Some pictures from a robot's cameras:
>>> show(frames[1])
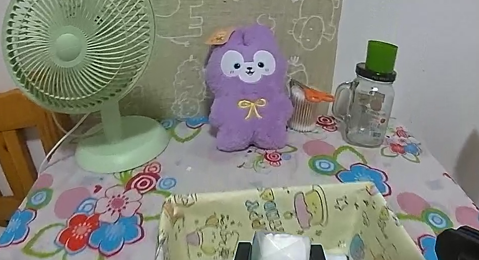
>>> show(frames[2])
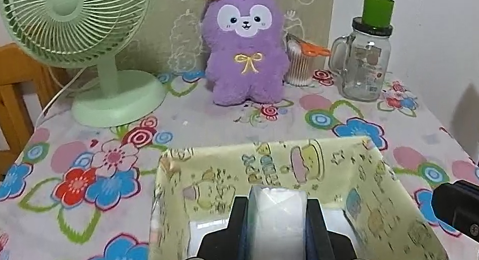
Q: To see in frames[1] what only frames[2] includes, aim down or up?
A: down
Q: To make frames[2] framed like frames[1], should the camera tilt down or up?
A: up
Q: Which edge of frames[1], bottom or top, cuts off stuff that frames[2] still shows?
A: bottom
